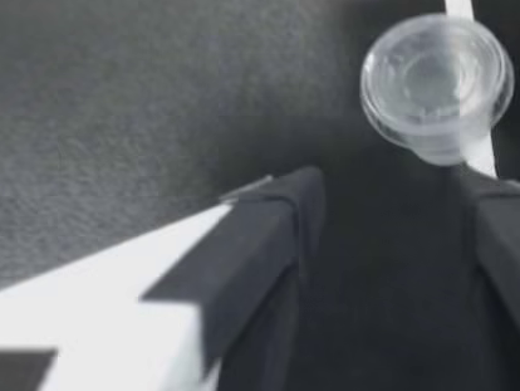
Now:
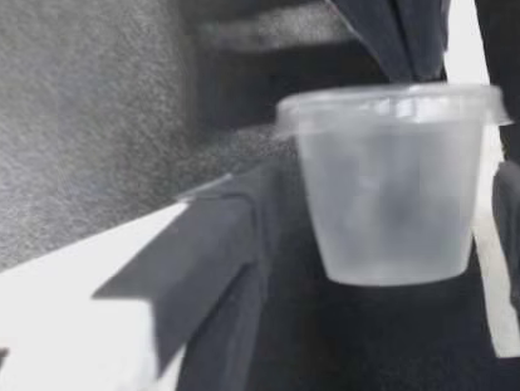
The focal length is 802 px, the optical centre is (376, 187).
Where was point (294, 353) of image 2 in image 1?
[345, 212]
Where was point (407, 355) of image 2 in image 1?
[418, 212]
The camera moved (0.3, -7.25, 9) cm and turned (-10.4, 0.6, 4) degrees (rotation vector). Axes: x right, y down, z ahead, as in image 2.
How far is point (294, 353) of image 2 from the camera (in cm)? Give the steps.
In image 1: (345, 212)
Lens distortion: small
Without the rotation = (345, 212) rotated by (10.4, -0.6, -4) degrees = (333, 68)
Parallax in y = 68 - 353 = -285 px
Pixels from centre = 68 - 187 = -119 px
Depth = (focal length * move down - pixels from centre * move ahead) / parallax = (802 * (-7.25) - (-119) * 9) / (-285) = (-5814.5 - (-1071)) / (-285) = -4743.5 / (-285) = 16.6 cm
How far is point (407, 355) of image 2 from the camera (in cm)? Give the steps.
In image 1: (418, 212)
Lens distortion: small
Without the rotation = (418, 212) rotated by (10.4, -0.6, -4) degrees = (407, 63)
Parallax in y = 63 - 355 = -292 px
Pixels from centre = 63 - 187 = -124 px
Depth = (focal length * move down - pixels from centre * move ahead) / parallax = (802 * (-7.25) - (-124) * 9) / (-292) = (-5814.5 - (-1116)) / (-292) = -4698.5 / (-292) = 16.1 cm
